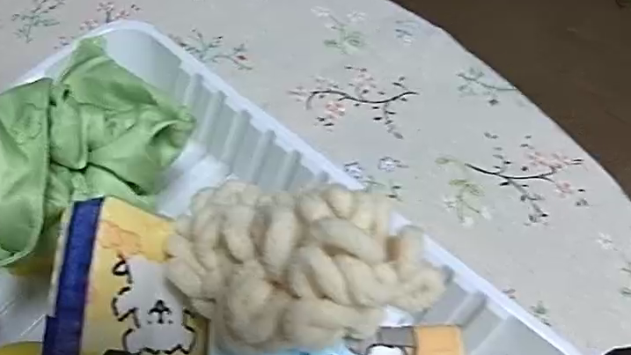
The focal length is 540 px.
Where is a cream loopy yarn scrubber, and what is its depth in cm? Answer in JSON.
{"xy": [310, 266], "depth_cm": 11.7}
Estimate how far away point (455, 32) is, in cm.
105.4
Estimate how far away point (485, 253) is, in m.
0.232
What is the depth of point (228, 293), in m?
0.128
